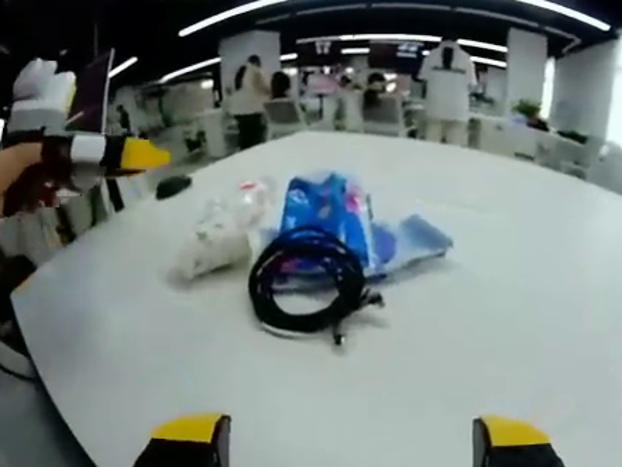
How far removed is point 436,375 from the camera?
7.64 inches

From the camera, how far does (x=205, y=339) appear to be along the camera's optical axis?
9.77 inches

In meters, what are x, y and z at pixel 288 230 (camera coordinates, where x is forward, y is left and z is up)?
(0.312, 0.024, 0.003)

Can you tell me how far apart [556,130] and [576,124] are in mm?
1937

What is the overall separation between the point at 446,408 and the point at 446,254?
0.697ft

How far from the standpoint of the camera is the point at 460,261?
32.8 cm

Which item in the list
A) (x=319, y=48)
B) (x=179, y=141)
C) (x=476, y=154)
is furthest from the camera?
(x=179, y=141)

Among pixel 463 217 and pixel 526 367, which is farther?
pixel 463 217

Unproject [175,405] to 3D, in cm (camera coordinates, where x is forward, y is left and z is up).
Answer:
(18.6, 11.0, -12.7)

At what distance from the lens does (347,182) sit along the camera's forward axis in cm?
35.9

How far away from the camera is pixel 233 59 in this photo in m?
4.729

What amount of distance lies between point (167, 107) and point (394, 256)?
214.26 inches

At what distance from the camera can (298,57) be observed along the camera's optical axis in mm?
3294

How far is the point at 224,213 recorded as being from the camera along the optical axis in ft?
1.102

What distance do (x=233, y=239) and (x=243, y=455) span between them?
217mm

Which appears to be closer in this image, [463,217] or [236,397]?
[236,397]

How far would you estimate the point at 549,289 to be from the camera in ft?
0.869

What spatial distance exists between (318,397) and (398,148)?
83.0 centimetres

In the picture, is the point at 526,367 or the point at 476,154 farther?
the point at 476,154

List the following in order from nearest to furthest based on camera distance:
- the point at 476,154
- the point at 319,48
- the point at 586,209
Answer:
the point at 586,209 < the point at 476,154 < the point at 319,48

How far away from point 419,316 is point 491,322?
0.239ft

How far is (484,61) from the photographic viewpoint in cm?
420.0

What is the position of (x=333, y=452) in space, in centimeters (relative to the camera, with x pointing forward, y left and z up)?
(15.1, -1.1, -13.7)
